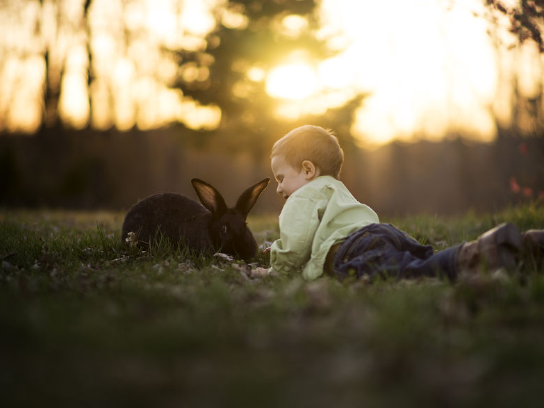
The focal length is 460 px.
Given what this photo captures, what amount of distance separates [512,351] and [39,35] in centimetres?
2145

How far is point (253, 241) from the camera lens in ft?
15.2

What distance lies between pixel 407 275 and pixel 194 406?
207cm

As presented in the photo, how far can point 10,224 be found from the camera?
244 inches

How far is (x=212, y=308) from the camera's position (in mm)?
2230

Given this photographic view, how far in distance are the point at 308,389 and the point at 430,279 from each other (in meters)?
1.74

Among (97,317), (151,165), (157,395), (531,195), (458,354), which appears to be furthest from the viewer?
(151,165)

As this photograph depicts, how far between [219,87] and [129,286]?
15.7 meters

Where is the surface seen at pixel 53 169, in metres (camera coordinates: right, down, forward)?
(-9.51, -1.52, 20.20)

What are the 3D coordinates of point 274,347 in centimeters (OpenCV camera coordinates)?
(1, 56, 177)

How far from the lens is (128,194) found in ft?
68.5

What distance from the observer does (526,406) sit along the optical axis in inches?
52.1

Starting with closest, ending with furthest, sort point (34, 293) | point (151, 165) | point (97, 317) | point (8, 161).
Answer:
point (97, 317)
point (34, 293)
point (8, 161)
point (151, 165)

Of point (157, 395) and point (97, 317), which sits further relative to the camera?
point (97, 317)

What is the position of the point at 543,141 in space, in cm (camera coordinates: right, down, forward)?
(455, -105, 752)

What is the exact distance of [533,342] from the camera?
68.1 inches

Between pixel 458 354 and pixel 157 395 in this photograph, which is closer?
pixel 157 395

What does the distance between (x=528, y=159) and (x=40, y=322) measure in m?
17.1

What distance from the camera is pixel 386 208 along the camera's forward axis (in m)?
22.6

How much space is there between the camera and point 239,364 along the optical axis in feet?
5.31

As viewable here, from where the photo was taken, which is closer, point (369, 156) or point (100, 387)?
point (100, 387)

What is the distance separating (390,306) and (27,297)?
1.99 m

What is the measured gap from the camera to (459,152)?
22.7 m
